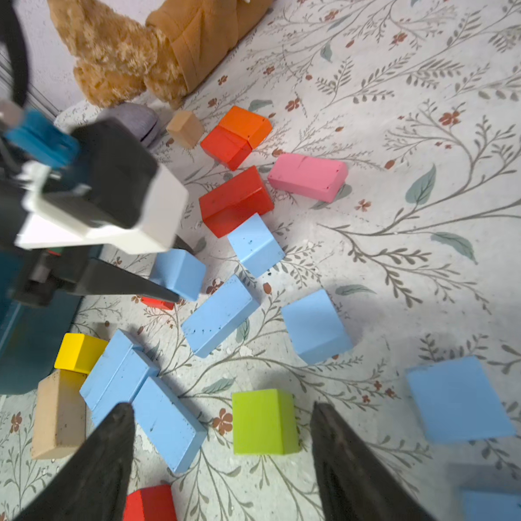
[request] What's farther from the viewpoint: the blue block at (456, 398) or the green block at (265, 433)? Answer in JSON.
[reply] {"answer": "green block"}
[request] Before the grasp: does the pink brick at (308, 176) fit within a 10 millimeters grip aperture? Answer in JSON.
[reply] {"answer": false}
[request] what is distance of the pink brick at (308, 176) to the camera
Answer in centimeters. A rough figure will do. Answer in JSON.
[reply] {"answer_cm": 24}
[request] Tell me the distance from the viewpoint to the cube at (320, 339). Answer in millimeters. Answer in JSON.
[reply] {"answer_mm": 167}
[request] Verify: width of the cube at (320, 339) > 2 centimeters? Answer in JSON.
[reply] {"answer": true}
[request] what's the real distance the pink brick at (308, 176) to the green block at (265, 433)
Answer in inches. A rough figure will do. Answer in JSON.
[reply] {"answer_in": 7}
